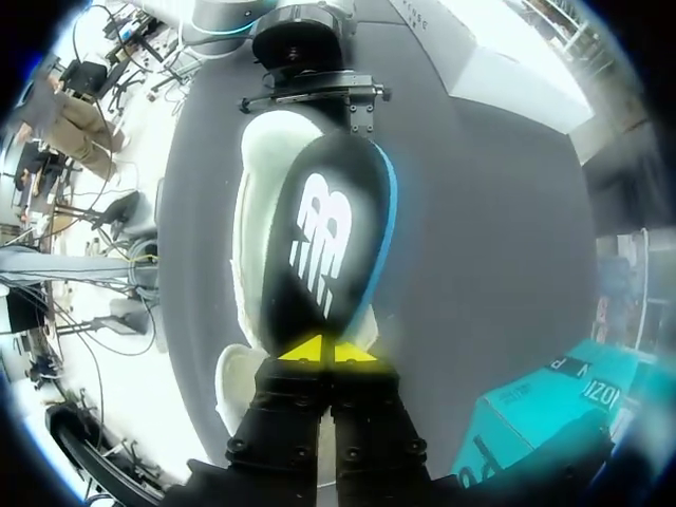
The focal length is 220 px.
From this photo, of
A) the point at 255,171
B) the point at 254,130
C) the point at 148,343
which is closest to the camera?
the point at 254,130

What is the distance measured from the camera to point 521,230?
192mm

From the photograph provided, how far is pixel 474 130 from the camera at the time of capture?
200 millimetres

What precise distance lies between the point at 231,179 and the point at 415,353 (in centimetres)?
26.9

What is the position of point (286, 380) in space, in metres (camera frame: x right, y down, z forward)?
(-0.016, 0.045, 0.070)

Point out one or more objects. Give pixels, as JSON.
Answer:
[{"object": "shoe", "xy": [248, 243]}, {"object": "insole", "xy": [322, 238]}]

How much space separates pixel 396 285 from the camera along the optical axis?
0.664 ft

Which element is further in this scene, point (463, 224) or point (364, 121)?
point (463, 224)

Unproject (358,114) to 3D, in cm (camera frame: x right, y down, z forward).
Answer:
(2.3, -11.9, 16.0)

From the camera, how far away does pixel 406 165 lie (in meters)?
0.21

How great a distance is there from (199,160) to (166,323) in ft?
0.70

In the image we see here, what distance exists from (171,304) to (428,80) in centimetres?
43.9

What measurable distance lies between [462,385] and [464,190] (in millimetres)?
218

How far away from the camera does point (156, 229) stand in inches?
29.31

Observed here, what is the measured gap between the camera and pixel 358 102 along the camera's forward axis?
0.16 m

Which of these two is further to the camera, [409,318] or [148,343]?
[148,343]

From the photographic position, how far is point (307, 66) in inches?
5.67

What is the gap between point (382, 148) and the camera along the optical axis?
208 millimetres
